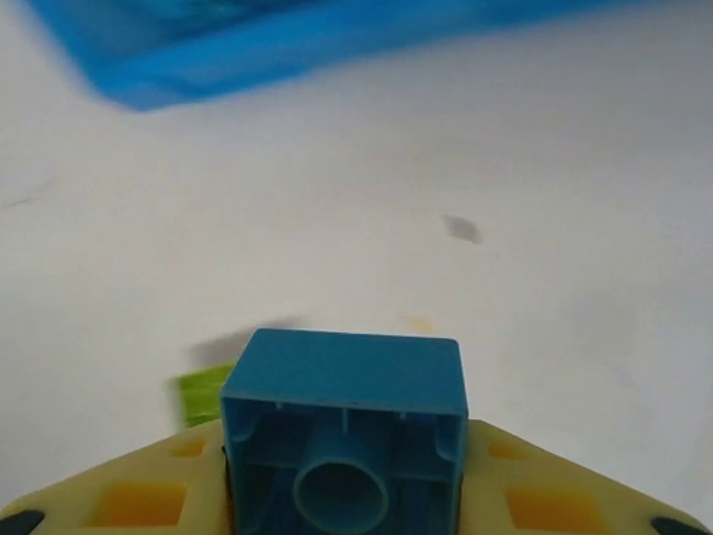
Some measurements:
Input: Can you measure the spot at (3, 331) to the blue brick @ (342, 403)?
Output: 379mm.
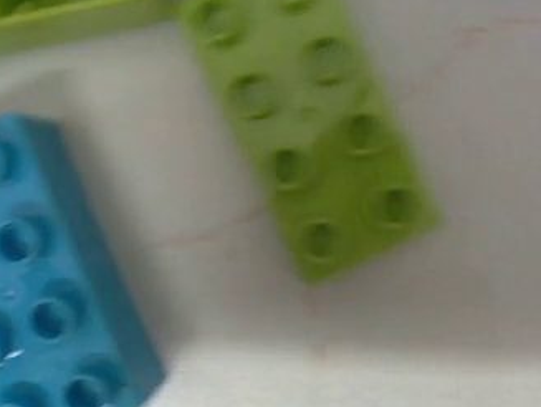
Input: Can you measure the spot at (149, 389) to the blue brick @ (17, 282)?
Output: 34mm.
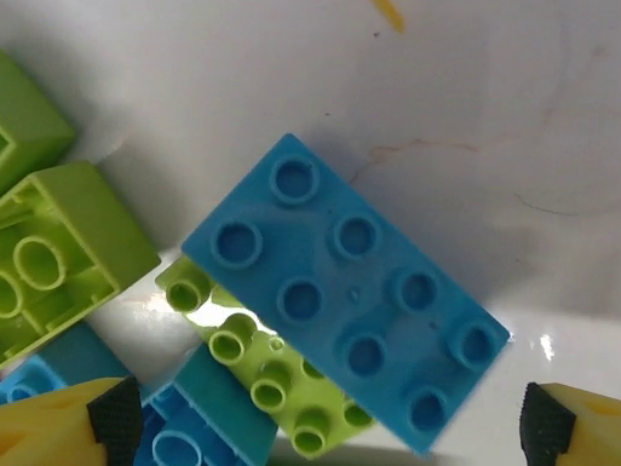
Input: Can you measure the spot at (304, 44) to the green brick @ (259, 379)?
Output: 79mm.
